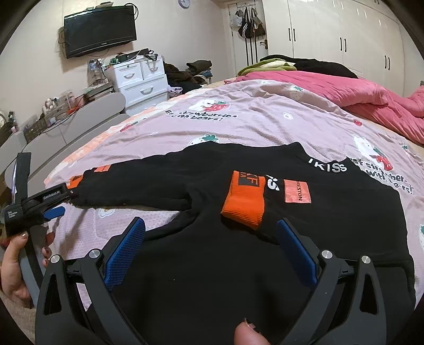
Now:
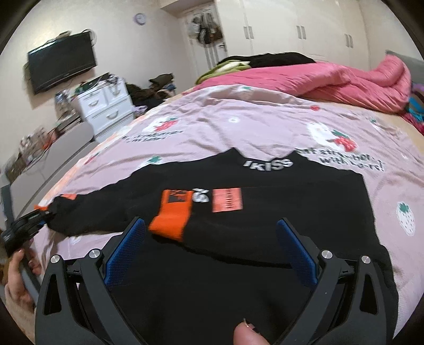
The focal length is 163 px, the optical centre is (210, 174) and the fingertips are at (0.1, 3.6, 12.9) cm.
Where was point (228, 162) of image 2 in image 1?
[291, 156]
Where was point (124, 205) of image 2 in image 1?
[178, 181]
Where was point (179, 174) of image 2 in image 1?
[241, 157]
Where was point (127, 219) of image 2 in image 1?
[185, 196]
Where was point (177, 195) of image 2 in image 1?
[249, 178]
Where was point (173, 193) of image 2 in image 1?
[243, 175]
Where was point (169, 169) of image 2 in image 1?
[230, 151]
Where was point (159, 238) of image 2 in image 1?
[229, 223]
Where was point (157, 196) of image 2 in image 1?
[222, 176]
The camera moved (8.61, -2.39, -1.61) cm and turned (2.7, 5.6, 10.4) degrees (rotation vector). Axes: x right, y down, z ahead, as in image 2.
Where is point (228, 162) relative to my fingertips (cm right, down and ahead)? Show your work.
Match in image 1: (291, 156)
Lens distortion: too large to triangulate
Estimated depth ~ 31.1 cm
Right of the camera ~ 3.3 cm
Down from the camera ~ -2.2 cm
Offset = (right, down, depth) - fingertips = (3.3, -2.2, 31.1) - (0.1, 3.6, 12.9) = (3.2, -5.8, 18.2) cm
Between the fingers? no
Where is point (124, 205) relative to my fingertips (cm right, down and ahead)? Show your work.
Match in image 1: (178, 181)
Lens distortion: too large to triangulate
Estimated depth ~ 25.2 cm
Right of the camera ~ -14.9 cm
Down from the camera ~ 5.4 cm
Offset = (right, down, depth) - fingertips = (-14.9, 5.4, 25.2) - (0.1, 3.6, 12.9) = (-15.0, 1.8, 12.3) cm
Between the fingers? no
